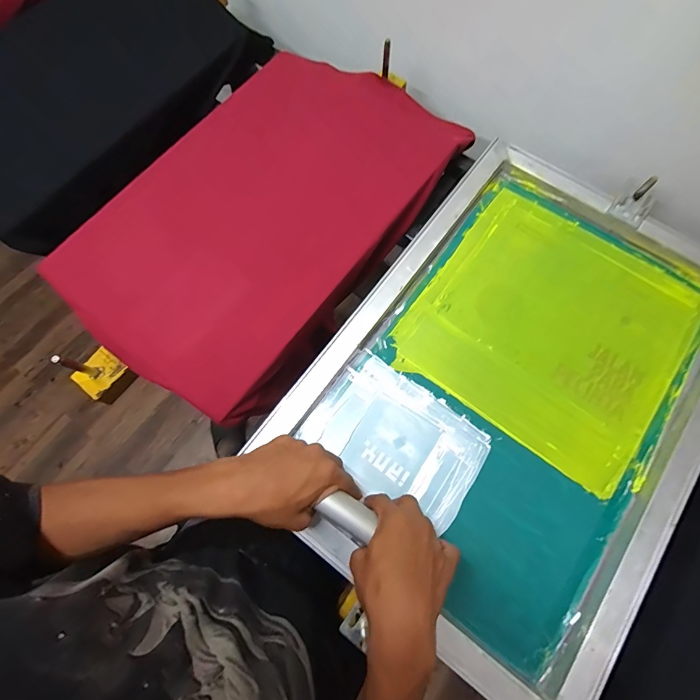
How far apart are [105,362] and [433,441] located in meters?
0.491

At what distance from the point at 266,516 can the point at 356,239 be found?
486 mm

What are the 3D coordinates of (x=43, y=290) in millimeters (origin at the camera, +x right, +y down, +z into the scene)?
(-1282, -249, 1531)

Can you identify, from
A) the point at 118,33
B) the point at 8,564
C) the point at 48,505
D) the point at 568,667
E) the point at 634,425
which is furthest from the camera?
the point at 118,33

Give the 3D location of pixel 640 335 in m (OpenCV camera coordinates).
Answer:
(0.417, -0.021, 0.526)

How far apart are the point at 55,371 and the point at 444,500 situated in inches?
62.16

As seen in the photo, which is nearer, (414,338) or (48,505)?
(48,505)

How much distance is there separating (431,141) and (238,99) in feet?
1.232

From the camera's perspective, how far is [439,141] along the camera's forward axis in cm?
64.9

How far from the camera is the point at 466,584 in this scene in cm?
43.5

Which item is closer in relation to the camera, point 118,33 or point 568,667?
point 568,667

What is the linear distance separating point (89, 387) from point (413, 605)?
0.517 meters

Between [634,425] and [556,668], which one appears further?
[634,425]

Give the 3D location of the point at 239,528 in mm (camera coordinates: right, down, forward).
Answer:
(-144, 232, 475)

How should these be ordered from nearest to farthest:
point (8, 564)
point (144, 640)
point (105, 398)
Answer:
point (144, 640), point (8, 564), point (105, 398)

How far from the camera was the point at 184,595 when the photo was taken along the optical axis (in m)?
0.281

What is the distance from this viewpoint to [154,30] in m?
0.886

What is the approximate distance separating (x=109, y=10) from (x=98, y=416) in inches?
47.93

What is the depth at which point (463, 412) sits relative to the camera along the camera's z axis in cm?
50.0

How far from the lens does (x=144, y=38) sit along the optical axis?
35.14 inches

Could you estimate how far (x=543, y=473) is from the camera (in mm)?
476

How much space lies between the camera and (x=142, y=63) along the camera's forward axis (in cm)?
95.2

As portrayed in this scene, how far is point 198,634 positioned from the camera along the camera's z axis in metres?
0.256
